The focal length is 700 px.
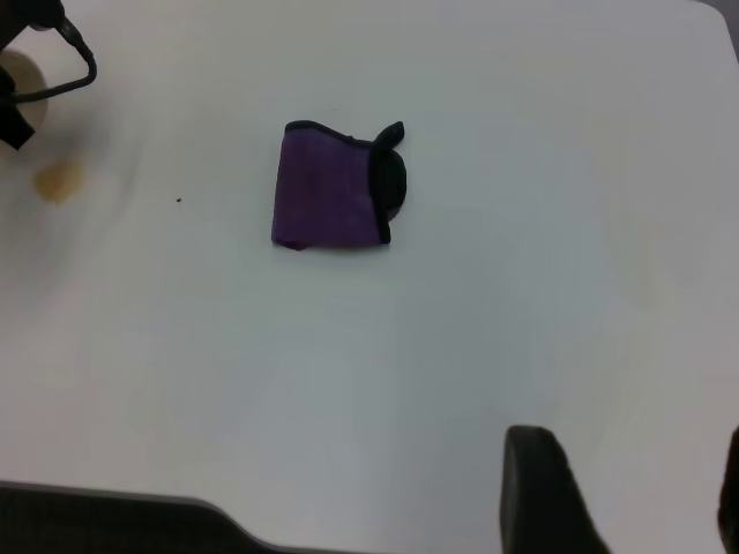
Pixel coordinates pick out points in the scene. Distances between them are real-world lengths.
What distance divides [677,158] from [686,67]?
127 millimetres

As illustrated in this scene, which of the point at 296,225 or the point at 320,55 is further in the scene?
the point at 320,55

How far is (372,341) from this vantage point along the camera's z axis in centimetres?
52.8

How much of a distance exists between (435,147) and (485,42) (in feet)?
0.506

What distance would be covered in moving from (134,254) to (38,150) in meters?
0.147

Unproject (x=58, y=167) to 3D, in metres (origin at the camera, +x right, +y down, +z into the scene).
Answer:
(-0.262, -0.099, 0.610)

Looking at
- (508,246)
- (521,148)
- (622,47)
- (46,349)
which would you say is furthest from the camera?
(622,47)

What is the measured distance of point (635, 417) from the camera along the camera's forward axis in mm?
501

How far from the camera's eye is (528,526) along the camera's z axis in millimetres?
93

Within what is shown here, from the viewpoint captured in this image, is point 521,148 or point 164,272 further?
point 521,148

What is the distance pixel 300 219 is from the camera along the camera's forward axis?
1.853 ft

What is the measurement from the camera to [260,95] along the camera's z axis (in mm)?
664

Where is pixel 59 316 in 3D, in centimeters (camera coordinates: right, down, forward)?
(-22.8, 2.6, 53.3)

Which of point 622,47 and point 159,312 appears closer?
point 159,312

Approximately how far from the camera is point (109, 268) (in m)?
0.556

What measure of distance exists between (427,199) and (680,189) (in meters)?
0.220

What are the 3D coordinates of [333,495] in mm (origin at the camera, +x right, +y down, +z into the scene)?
(-20, 141, 465)

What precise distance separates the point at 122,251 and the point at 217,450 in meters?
0.189

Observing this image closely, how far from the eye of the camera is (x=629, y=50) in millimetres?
712

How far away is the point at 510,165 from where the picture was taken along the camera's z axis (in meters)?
0.626

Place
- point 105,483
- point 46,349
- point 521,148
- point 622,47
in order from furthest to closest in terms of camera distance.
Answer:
point 622,47, point 521,148, point 46,349, point 105,483

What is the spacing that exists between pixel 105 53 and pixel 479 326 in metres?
0.451

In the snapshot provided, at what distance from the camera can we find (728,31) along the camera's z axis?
28.76 inches
